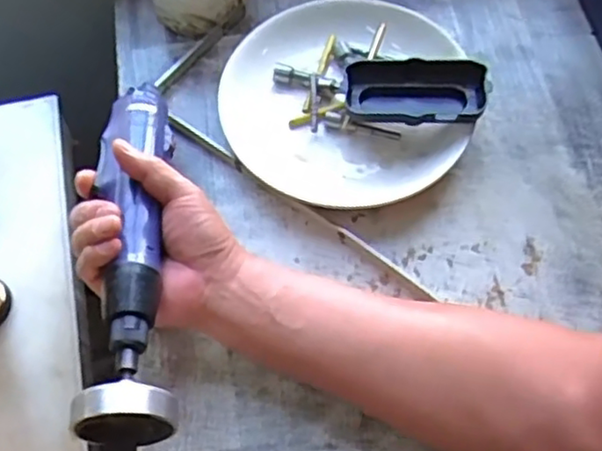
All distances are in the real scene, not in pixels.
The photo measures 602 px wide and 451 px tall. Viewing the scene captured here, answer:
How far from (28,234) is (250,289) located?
217mm

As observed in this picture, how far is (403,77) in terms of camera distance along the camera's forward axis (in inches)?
21.57

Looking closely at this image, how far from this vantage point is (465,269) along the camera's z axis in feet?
1.686

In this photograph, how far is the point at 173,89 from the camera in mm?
590

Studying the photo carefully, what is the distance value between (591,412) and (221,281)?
23.8 centimetres

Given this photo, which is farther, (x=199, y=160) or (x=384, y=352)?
(x=199, y=160)

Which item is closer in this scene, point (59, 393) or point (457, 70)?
point (59, 393)

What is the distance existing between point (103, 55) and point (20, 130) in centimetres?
18.0

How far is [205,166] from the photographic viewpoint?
560 millimetres

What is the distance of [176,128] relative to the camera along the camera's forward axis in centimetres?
56.7

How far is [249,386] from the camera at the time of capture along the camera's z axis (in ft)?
1.547

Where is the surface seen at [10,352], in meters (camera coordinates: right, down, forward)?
(-0.222, 0.097, 0.493)

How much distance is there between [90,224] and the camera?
43.0cm

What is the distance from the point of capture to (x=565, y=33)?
61.8 cm

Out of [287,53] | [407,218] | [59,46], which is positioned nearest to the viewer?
[407,218]

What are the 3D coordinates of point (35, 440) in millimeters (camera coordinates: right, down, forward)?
(-189, 153, 458)

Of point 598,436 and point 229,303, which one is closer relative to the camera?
point 598,436

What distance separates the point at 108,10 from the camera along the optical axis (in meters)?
0.672

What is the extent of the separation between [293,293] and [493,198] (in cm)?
19.9

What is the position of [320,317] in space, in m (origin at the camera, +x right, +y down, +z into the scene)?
(0.012, 0.060, 0.435)

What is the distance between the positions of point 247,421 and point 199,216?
14.7 cm

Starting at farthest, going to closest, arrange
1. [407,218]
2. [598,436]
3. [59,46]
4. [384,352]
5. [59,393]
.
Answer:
[59,46] → [407,218] → [59,393] → [384,352] → [598,436]

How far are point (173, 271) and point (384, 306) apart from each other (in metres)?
0.144
